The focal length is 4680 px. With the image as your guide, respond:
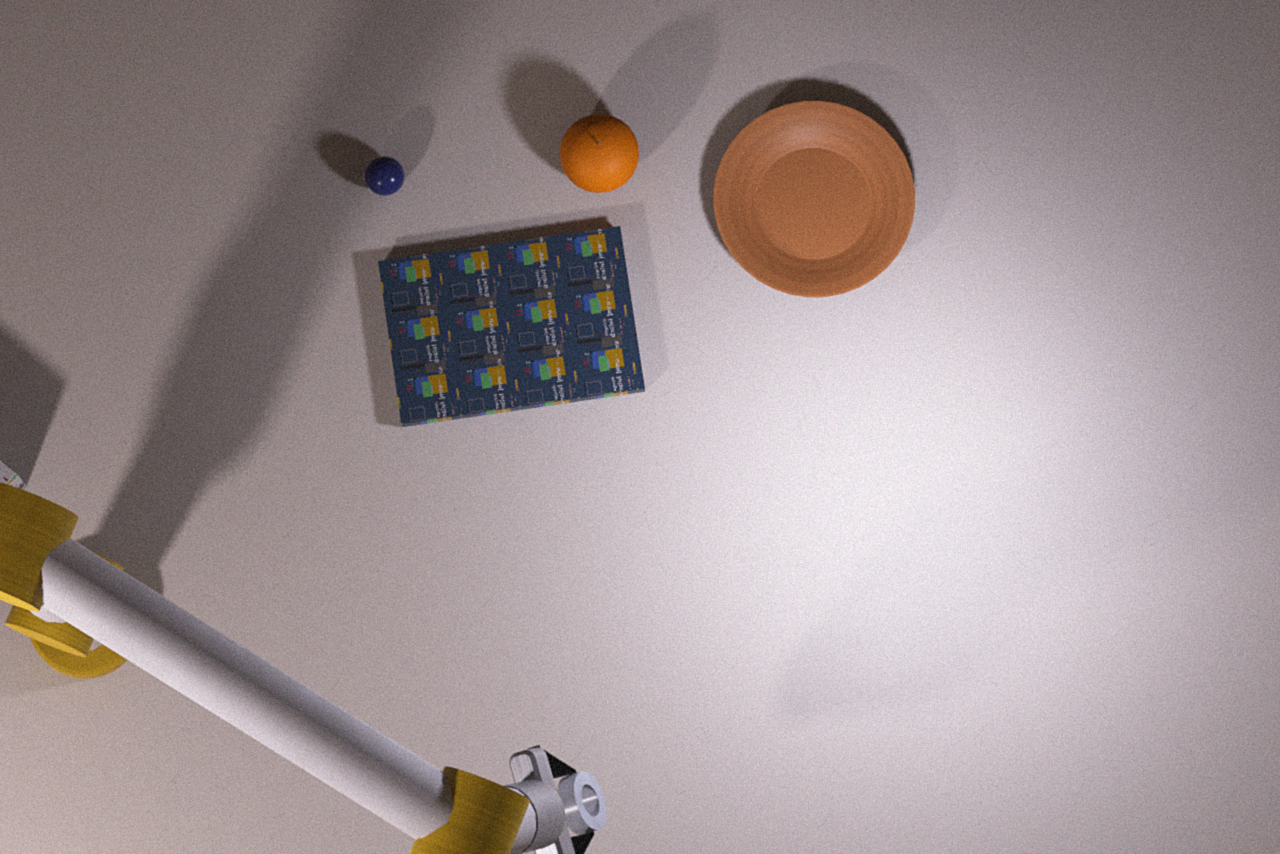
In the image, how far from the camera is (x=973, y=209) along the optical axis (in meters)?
4.690

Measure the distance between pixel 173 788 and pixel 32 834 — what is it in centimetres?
14.4

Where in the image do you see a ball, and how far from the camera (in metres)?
(384,176), 4.655 metres

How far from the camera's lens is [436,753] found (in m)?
4.590

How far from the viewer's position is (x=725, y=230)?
466.2cm

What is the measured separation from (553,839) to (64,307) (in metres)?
0.783

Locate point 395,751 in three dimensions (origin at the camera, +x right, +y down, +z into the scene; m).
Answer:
(-0.219, 0.291, 4.200)

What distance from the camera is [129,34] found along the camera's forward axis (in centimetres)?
472.1

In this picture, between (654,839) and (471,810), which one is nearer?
(471,810)

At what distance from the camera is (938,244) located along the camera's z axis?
184.39 inches

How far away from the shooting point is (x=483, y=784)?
419.7 cm

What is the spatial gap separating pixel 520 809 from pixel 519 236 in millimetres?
712

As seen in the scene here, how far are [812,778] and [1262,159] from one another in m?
0.772

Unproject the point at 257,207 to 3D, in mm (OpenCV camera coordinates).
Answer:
(-383, -220, 4689)

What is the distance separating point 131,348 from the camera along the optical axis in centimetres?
466.3

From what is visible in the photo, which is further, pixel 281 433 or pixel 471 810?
pixel 281 433

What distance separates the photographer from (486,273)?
183.43 inches
